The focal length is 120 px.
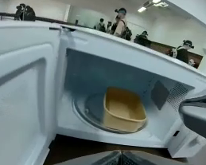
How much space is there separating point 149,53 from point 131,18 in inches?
210.82

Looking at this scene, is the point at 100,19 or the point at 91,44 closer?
the point at 91,44

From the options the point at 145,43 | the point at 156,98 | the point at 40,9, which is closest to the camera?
the point at 156,98

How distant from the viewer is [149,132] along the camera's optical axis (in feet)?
1.028

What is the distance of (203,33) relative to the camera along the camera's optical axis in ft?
8.951

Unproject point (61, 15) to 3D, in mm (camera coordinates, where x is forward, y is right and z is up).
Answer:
(4593, -1728, 2727)

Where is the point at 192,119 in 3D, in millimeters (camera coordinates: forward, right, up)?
(93, 86, -35)

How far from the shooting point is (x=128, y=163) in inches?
3.41

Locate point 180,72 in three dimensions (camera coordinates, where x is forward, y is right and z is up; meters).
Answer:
(0.209, 0.152, 0.023)

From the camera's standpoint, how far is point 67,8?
4472 mm

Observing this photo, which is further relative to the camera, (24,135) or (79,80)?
(79,80)

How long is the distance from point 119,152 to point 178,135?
0.909 feet

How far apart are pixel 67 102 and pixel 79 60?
175mm

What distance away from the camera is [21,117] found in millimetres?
146

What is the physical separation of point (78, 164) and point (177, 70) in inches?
8.97

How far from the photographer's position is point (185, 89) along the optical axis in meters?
0.257

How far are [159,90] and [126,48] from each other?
25.6 cm

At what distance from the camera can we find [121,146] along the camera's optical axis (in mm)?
305

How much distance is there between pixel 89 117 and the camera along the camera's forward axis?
0.322m

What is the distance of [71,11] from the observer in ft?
14.939

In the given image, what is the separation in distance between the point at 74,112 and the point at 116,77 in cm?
23.7

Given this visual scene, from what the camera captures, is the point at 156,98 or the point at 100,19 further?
the point at 100,19

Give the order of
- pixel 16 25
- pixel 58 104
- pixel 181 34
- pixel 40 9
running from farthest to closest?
1. pixel 40 9
2. pixel 181 34
3. pixel 58 104
4. pixel 16 25
